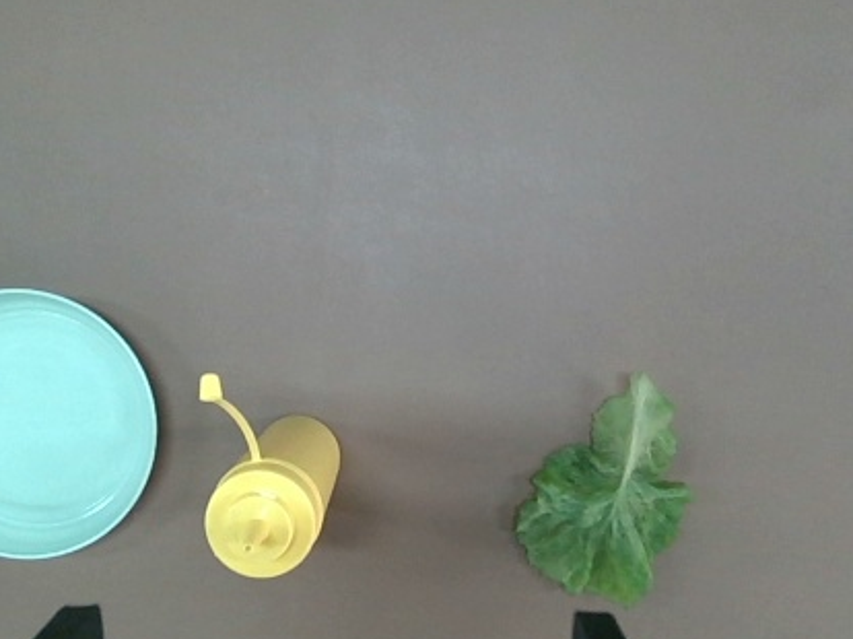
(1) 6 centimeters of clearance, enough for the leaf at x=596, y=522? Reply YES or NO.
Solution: NO
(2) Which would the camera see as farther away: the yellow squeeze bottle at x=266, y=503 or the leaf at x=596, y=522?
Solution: The leaf
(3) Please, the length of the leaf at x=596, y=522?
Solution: About 15.9 centimeters
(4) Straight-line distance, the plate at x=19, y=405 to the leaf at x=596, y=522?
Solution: About 43.4 centimeters
